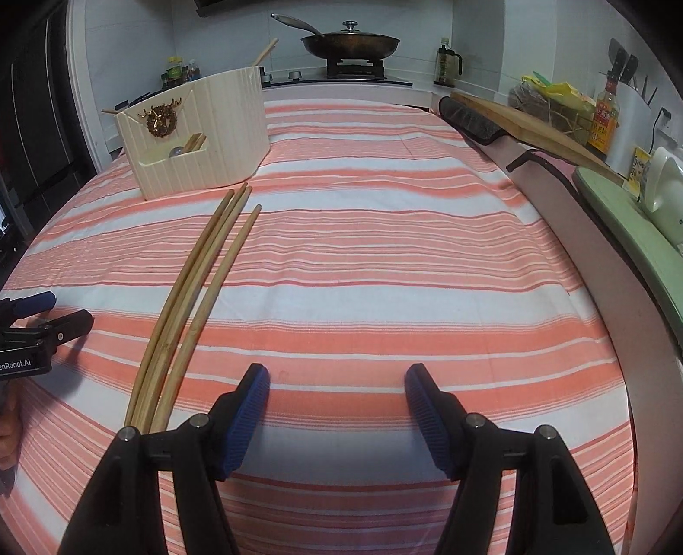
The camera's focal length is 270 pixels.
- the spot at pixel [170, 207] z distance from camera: 9.2 in
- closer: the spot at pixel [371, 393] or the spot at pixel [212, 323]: the spot at pixel [371, 393]
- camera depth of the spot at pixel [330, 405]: 4.3 in
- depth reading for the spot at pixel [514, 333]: 5.1 in
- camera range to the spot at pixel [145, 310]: 5.7 in
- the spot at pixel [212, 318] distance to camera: 5.5 in
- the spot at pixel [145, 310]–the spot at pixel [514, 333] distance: 9.3 in
